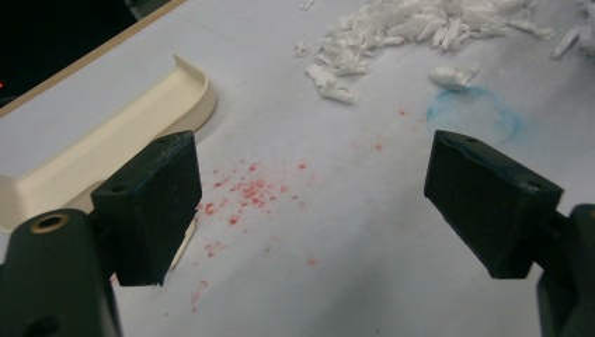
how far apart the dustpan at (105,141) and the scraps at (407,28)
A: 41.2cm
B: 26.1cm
B

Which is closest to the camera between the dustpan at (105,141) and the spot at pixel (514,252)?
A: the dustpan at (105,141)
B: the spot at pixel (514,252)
B

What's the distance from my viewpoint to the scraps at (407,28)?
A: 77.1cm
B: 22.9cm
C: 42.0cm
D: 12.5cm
B

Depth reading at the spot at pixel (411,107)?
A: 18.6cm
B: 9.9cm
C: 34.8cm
A

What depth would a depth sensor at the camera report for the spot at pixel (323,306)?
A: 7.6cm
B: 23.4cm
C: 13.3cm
C

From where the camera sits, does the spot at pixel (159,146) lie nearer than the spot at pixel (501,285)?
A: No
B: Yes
B

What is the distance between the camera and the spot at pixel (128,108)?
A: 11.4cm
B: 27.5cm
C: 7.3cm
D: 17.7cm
B

